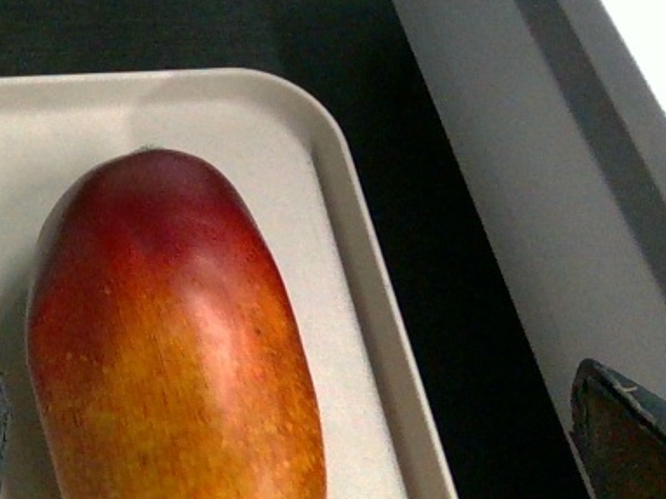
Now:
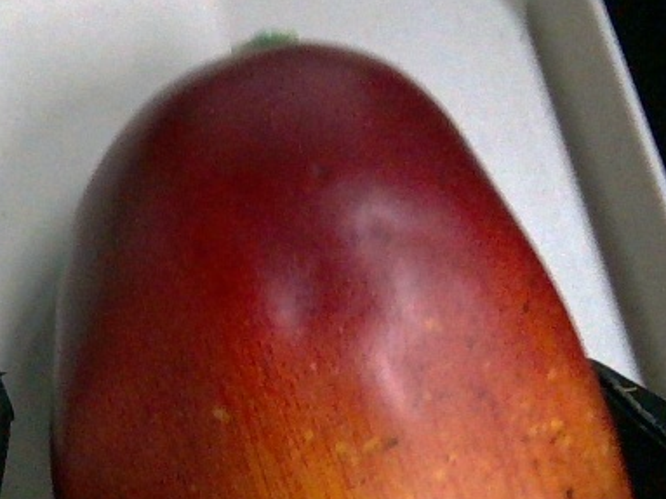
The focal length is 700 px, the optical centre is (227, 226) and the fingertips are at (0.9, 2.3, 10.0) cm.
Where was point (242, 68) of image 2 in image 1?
[132, 159]
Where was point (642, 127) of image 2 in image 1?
[364, 210]
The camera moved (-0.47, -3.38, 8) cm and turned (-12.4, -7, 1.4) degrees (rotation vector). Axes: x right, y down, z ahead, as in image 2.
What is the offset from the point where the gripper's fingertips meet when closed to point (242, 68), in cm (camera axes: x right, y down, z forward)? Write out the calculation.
In image 1: (132, 159)
Lens distortion: small
With the camera's turn undone = (132, 159) rotated by (12.4, 7, -1.4) degrees = (213, 3)
Shift in y = 3 - 68 = -65 px
Pixels from centre = 3 - 226 = -223 px
Depth = (focal length · move down - pixels from centre · move ahead) / shift = (700 · (-3.38) - (-223) · 8) / (-65) = (-2366 - (-1784)) / (-65) = -582 / (-65) = 9.0 cm
Right of the camera = (x - centre x) · depth / focal length = (242 - 227) · 9.0 / 700 = 0.2 cm
Down from the camera = (y - centre y) · depth / focal length = (68 - 226) · 9.0 / 700 = -2.0 cm
Offset = (right, down, depth) - fingertips = (0.2, -2.0, 9.0) - (0.9, 2.3, 10.0) = (-0.7, -4.3, -1.0) cm
Between the fingers? no
